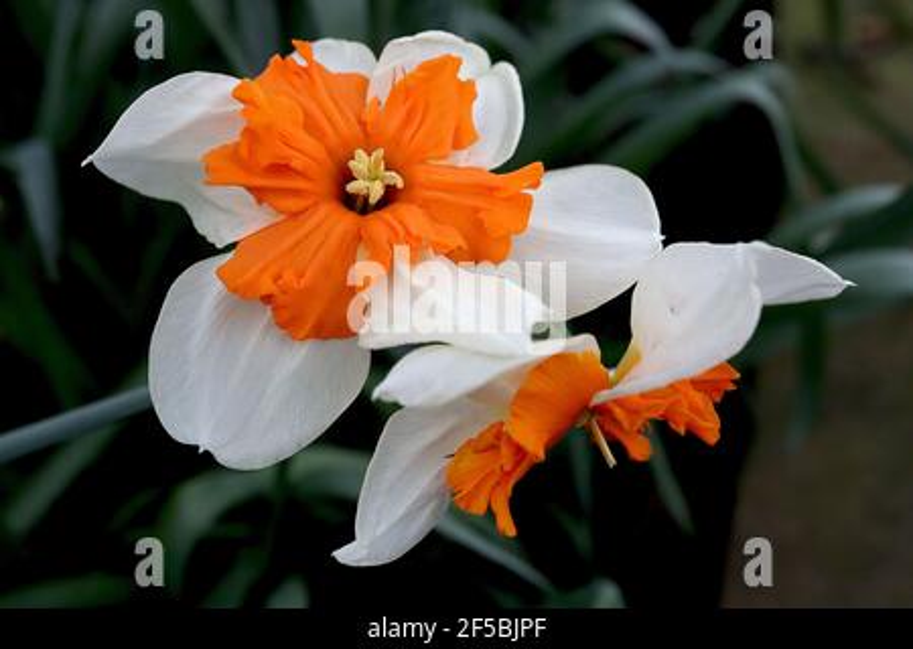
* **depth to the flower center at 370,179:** 311 mm
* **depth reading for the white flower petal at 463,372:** 276 mm
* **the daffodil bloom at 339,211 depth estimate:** 308 mm
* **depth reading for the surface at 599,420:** 297 mm
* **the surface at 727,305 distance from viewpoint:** 279 mm
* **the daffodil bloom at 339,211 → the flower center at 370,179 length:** 8 mm
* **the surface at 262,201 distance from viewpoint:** 307 mm
